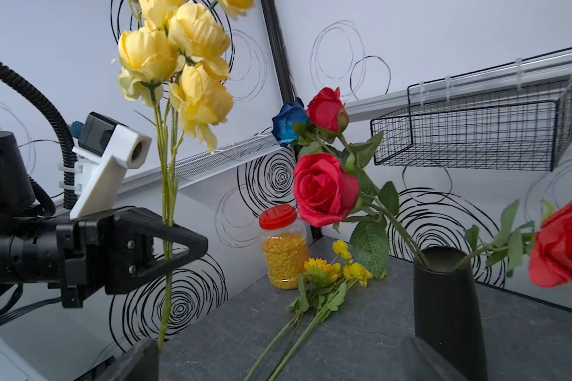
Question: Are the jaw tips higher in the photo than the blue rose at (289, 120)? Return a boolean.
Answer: False.

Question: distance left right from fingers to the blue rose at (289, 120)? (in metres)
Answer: I'd say 0.010 m to the right.

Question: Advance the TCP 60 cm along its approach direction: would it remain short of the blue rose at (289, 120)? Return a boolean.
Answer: false

